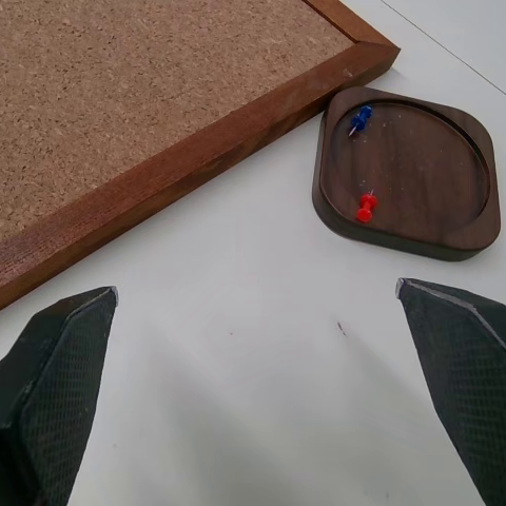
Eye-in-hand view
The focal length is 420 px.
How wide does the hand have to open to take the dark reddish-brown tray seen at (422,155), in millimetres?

Maybe 89 mm.

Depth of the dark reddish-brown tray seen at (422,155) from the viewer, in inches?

About 8.3 in from the camera.

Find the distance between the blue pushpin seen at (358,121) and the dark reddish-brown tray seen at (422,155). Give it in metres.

It's about 0.036 m.

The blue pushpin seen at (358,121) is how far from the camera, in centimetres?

Depth: 21.3 cm.

